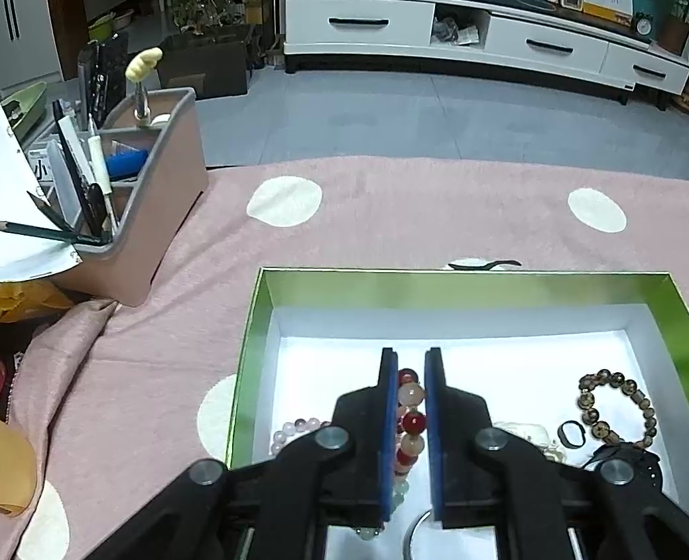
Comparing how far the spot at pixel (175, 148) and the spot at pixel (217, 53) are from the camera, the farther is the spot at pixel (217, 53).
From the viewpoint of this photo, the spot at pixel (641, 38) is 51.3 inches away.
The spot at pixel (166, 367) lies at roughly 10.4 inches from the camera.
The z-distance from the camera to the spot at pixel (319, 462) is 3.0 inches.
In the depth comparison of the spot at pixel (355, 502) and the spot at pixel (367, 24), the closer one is the spot at pixel (355, 502).
